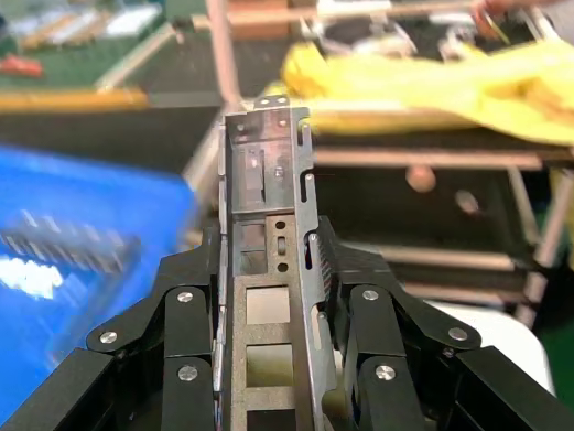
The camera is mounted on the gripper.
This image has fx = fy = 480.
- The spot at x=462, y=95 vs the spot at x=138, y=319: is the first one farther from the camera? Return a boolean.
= True
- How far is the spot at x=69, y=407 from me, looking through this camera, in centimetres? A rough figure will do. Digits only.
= 8
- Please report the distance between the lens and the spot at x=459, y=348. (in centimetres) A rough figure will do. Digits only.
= 10
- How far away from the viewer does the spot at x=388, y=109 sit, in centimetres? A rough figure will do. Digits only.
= 100
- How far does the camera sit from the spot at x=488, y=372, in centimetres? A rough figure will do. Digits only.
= 10
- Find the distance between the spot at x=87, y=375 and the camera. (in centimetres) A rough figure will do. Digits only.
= 9
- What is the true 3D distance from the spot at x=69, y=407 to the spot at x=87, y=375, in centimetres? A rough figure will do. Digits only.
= 1
